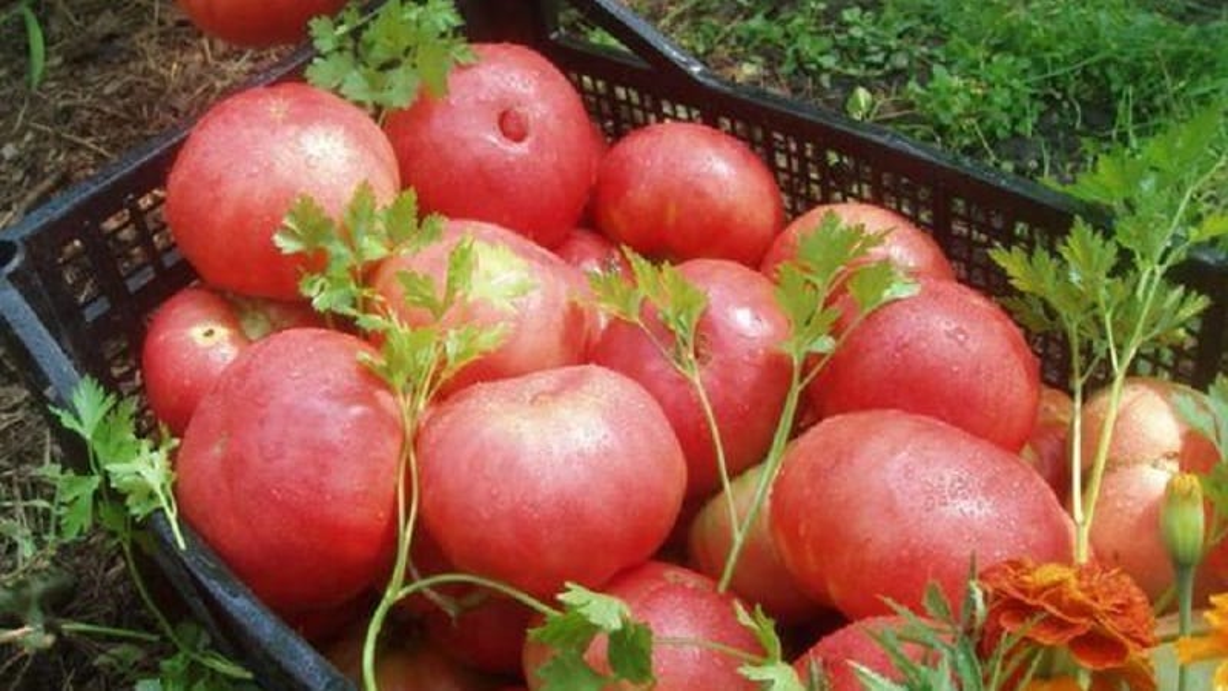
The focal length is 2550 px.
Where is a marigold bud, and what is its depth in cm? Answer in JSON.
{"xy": [1184, 519], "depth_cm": 80.8}
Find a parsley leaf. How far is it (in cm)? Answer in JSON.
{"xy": [114, 464], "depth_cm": 92.0}
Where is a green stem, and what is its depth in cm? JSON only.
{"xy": [763, 479], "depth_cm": 91.8}
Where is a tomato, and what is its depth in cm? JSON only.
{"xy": [904, 509], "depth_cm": 87.0}
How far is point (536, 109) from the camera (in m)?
1.08
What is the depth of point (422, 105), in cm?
107.3
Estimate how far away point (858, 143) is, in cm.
111.3
